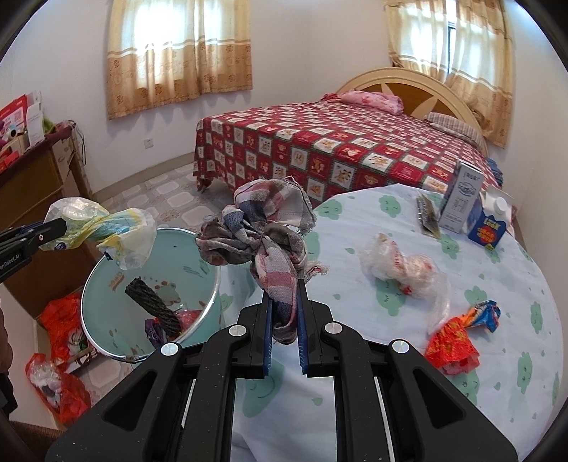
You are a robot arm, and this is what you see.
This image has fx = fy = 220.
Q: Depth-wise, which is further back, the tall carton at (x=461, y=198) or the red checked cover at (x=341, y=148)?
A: the red checked cover
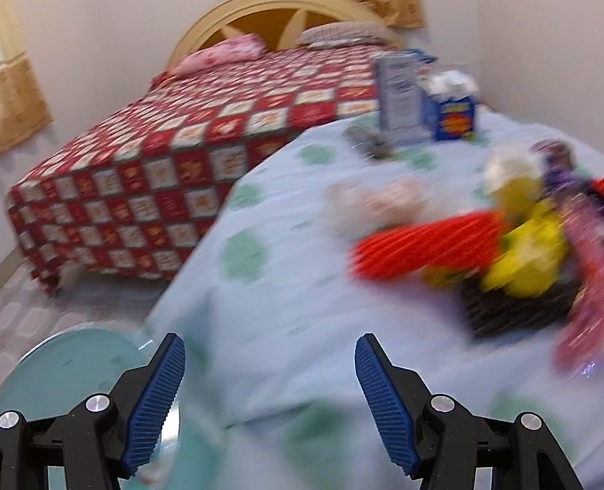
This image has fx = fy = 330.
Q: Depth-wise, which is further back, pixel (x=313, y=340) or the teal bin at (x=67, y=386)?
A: the teal bin at (x=67, y=386)
